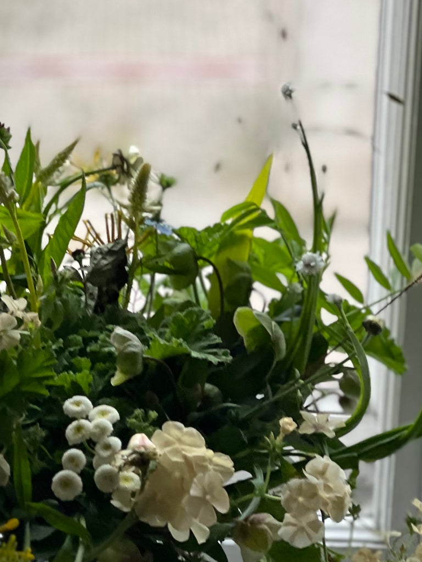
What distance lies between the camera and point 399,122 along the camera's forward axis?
1.03 metres

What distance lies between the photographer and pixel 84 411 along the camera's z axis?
0.59 metres

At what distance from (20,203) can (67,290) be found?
0.08 meters

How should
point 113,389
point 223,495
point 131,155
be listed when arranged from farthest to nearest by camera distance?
1. point 131,155
2. point 113,389
3. point 223,495

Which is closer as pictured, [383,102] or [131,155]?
[131,155]

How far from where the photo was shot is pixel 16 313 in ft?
1.99

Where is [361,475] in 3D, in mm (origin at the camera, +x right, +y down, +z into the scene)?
(171, 221, 1130)

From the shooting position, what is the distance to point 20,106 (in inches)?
43.3

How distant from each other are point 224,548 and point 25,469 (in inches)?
18.9

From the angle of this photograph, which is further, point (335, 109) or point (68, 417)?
point (335, 109)

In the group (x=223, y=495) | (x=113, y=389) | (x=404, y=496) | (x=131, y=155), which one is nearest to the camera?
(x=223, y=495)

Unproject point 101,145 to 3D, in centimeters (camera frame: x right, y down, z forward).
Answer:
(-12, -15, 110)

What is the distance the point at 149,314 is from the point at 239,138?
37cm

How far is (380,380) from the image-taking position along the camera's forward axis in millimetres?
1071

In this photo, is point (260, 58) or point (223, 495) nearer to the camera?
point (223, 495)

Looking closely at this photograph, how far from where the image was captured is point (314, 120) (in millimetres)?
1096

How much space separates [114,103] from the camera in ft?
3.61

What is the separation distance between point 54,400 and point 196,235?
20 cm

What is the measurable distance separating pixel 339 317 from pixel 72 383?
210 mm

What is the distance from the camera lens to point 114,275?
0.68 m

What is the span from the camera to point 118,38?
1.10 meters

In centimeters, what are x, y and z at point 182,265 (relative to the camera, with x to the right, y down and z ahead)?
(-2, -1, 74)

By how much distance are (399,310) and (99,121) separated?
0.38m
